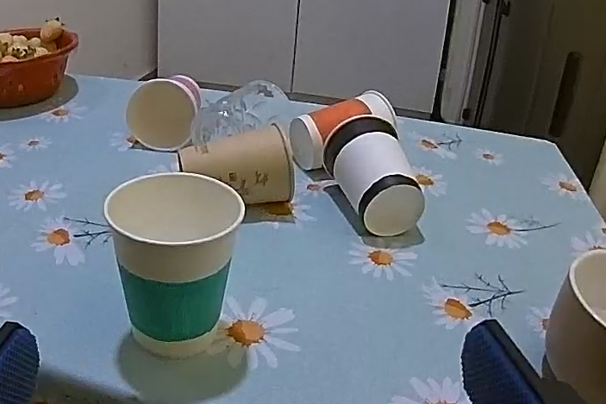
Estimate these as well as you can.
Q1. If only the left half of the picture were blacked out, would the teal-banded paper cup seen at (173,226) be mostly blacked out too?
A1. Yes.

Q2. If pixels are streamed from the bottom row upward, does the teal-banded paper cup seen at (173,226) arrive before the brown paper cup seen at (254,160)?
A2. Yes.

